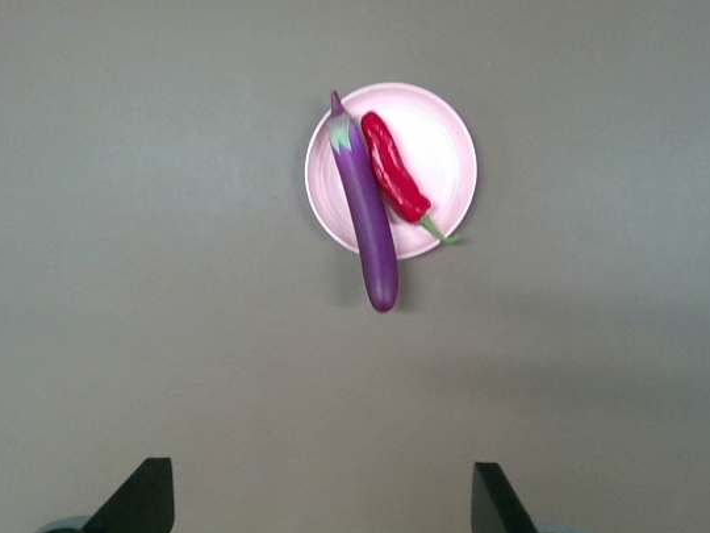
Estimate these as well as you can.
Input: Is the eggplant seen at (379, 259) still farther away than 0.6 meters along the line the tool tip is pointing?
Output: nope
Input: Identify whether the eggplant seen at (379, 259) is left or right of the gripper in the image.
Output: The answer is right.
